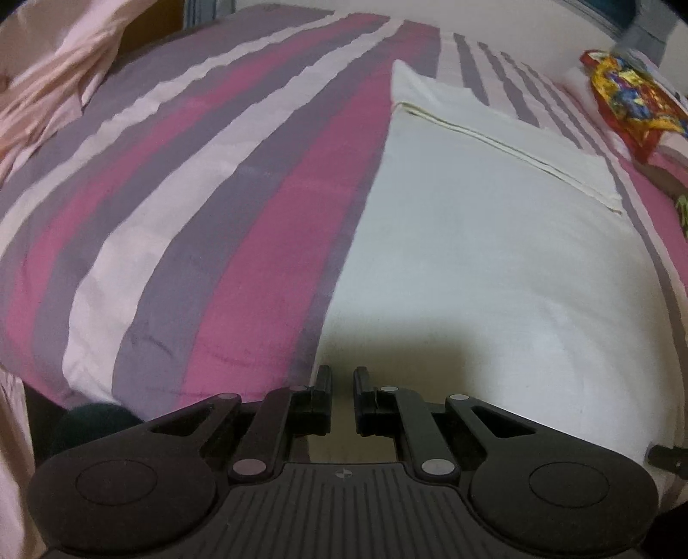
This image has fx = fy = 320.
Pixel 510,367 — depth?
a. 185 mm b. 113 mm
a.

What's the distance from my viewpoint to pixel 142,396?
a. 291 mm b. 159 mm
b.

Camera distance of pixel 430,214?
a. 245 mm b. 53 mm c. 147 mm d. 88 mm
a.

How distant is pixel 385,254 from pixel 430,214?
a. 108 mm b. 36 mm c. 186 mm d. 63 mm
d.

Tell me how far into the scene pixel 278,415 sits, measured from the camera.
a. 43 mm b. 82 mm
b.

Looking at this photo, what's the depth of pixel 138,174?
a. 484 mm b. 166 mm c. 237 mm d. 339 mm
c.

